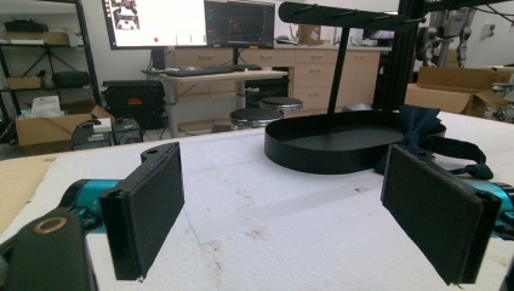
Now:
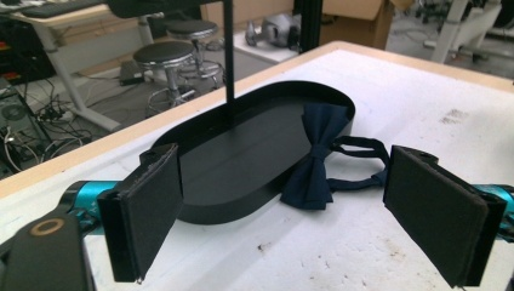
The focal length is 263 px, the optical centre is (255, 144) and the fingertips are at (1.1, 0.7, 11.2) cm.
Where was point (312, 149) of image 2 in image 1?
[405, 136]
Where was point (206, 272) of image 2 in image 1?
[311, 193]
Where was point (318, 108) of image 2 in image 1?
[412, 109]
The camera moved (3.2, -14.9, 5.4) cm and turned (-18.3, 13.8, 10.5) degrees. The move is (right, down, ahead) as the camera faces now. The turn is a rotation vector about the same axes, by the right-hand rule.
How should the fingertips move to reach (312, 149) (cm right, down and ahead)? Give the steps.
Match in image 1: (405, 136)
Lens distortion: small
With the camera's turn undone = (405, 136) rotated by (18.3, -13.8, -10.5) degrees = (326, 32)
Disparity in y = 32 − 149 = -117 px
Pixels from centre = 32 − 144 = -112 px
Depth = (focal length × move down − pixels from centre × move ahead) / disparity = (263 × (-14.9) − (-112) × 5.4) / (-117) = (-3918.7 − (-604.8)) / (-117) = -3313.9 / (-117) = 28.3 cm
Right of the camera = (x − centre x) × depth / focal length = (312 − 255) × 28.3 / 263 = 6.1 cm
Down from the camera = (y − centre y) × depth / focal length = (149 − 144) × 28.3 / 263 = 0.5 cm
From the fingertips = (right, down, depth) − fingertips = (6.1, 0.5, 28.3) − (1.1, 0.7, 11.2) = (5.0, -0.2, 17.1) cm
Would the fingertips close on that exact spot? no
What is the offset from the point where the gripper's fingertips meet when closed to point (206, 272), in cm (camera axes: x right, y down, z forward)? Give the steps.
Match in image 1: (311, 193)
Lens distortion: small
With the camera's turn undone = (311, 193) rotated by (18.3, -13.8, -10.5) degrees = (247, 103)
Disparity in y = 103 − 272 = -169 px
Pixels from centre = 103 − 144 = -41 px
Depth = (focal length × move down − pixels from centre × move ahead) / disparity = (263 × (-14.9) − (-41) × 5.4) / (-169) = (-3918.7 − (-221.4)) / (-169) = -3697.3 / (-169) = 21.9 cm
Right of the camera = (x − centre x) × depth / focal length = (206 − 255) × 21.9 / 263 = -4.1 cm
Down from the camera = (y − centre y) × depth / focal length = (272 − 144) × 21.9 / 263 = 10.7 cm
From the fingertips = (right, down, depth) − fingertips = (-4.1, 10.7, 21.9) − (1.1, 0.7, 11.2) = (-5.2, 10.0, 10.7) cm
Would the fingertips close on that exact spot? no
